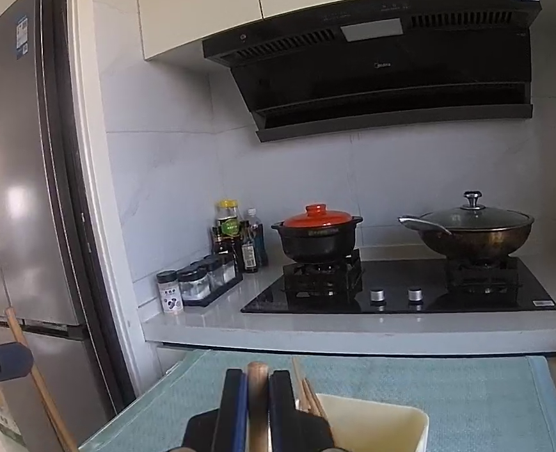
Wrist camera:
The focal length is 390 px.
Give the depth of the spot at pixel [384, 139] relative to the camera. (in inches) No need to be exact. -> 48
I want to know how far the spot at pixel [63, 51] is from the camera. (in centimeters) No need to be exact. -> 80
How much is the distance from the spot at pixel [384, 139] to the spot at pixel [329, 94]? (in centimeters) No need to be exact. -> 24
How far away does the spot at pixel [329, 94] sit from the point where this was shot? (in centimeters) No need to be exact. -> 111
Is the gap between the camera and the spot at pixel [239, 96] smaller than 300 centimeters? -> yes
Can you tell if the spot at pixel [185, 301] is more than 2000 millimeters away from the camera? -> no
